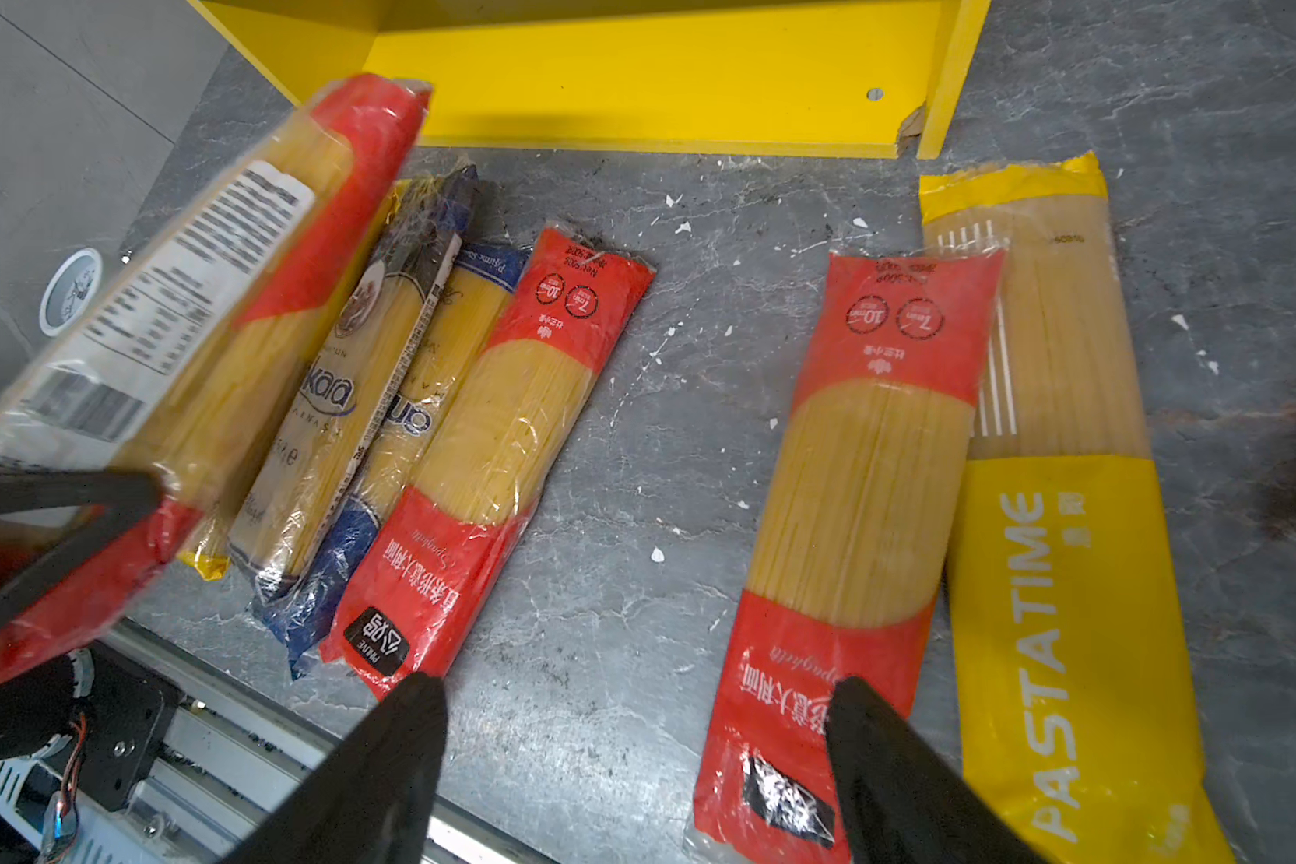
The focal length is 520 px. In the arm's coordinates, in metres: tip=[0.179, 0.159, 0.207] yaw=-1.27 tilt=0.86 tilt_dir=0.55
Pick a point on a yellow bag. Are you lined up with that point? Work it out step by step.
Yellow bag: at (1069, 578)
Spot straight below the gripper: (733, 638)
Error right in the image: about 0.142 m
Error up in the image: about 0.023 m
Image right, in the arm's axes = (cos(yaw), sin(yaw)) = (cos(-1.27), sin(-1.27)) = (0.296, -0.955)
Image up, in the arm's axes = (-sin(yaw), cos(yaw)) = (0.955, 0.296)
Move = error right * image right + error up * image up = 0.142 * (0.296, -0.955) + 0.023 * (0.955, 0.296) = (0.064, -0.129) m
New position = tip + move = (0.179, 0.159) + (0.064, -0.129) = (0.243, 0.030) m
Distance to move = sqrt(0.064^2 + (-0.129)^2) = 0.144 m
Lined up (within 0.02 m)? 0.144 >= 0.02, so no
